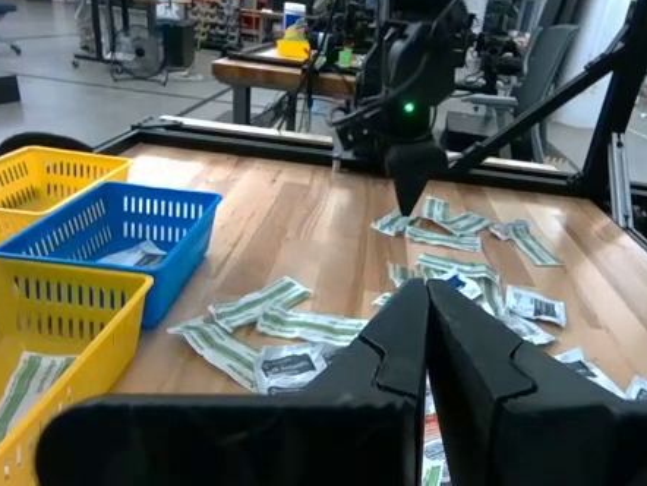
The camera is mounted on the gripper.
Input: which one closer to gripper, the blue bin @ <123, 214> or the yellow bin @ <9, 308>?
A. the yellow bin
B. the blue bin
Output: A
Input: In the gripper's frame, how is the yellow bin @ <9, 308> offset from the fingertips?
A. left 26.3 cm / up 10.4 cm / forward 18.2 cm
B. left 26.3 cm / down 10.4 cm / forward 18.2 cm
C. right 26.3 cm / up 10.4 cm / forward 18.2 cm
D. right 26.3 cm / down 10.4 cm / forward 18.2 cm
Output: B
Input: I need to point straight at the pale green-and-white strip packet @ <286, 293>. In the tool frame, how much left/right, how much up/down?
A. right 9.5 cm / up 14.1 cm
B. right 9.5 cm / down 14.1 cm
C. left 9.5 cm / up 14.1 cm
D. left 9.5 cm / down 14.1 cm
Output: D
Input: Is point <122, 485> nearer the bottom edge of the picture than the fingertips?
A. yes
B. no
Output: A
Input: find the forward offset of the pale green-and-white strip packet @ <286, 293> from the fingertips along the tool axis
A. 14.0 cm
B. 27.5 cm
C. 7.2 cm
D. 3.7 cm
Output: B
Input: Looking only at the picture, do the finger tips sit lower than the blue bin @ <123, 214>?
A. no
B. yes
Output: B
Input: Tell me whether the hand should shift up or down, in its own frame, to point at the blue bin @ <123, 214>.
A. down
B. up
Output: A
